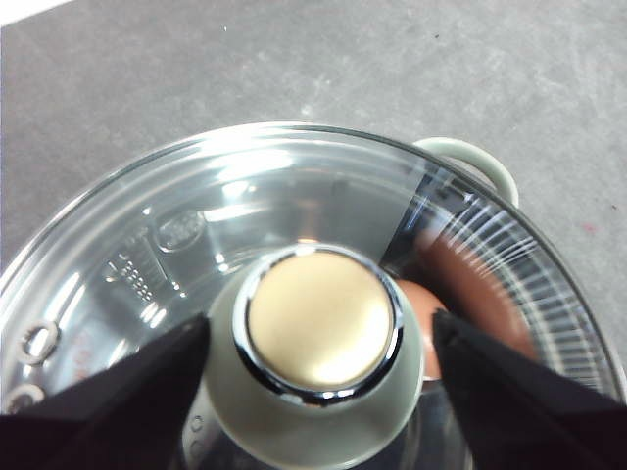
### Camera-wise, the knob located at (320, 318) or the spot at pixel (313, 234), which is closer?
The knob located at (320, 318)

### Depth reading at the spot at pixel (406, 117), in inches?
16.9 inches

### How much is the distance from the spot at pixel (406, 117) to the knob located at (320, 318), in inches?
13.7 inches

